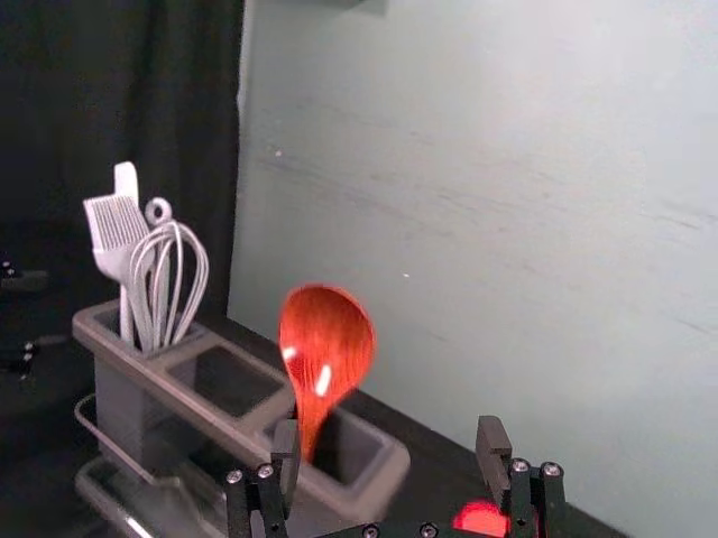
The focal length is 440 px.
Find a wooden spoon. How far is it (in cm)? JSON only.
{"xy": [328, 342], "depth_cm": 26.1}
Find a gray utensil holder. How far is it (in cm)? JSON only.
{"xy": [203, 381], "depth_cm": 27.3}
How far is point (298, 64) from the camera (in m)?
0.805
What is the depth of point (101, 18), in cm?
68.5
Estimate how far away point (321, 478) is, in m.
0.218
